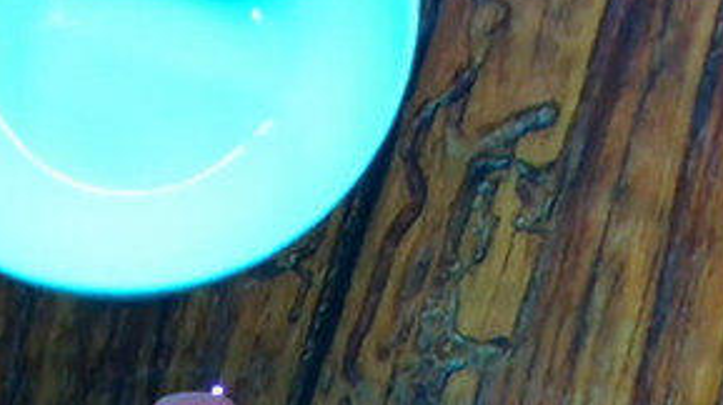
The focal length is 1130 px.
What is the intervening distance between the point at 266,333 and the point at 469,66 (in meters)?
0.110

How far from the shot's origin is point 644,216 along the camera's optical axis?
0.385m

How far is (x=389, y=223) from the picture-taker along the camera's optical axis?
36.9cm

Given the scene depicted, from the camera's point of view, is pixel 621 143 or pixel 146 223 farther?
pixel 621 143

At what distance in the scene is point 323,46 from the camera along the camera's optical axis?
33.6 cm

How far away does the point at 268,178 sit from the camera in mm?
326

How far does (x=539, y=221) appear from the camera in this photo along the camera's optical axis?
378 millimetres

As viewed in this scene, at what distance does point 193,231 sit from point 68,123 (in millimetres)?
60

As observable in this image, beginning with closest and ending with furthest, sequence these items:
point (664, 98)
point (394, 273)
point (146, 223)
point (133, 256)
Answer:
1. point (133, 256)
2. point (146, 223)
3. point (394, 273)
4. point (664, 98)

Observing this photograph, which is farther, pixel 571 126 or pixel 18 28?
pixel 571 126

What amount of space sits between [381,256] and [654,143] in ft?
0.318

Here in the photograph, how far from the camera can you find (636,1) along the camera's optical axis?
396 mm

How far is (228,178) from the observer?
0.340 meters

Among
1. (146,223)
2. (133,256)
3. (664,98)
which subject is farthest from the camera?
(664,98)

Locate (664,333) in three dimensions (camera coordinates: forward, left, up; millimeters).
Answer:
(379, -96, -43)

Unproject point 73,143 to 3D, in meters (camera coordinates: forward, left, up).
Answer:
(0.341, 0.088, 0.019)

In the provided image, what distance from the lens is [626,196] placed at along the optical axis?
15.15 inches

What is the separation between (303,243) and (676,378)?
5.01 inches

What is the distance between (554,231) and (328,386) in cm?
8.9

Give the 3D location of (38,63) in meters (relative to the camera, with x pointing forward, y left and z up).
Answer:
(0.343, 0.099, 0.043)

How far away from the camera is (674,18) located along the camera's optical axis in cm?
39.7

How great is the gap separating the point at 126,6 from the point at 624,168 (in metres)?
0.169

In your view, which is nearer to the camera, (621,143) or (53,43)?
(53,43)
